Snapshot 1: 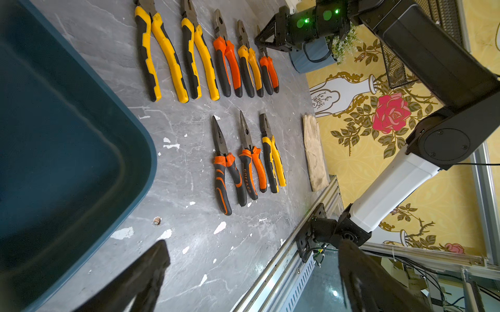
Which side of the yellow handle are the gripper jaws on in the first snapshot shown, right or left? Right.
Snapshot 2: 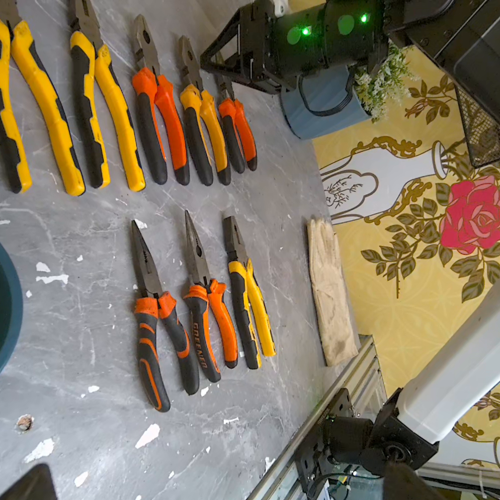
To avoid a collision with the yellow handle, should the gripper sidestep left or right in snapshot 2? Right.
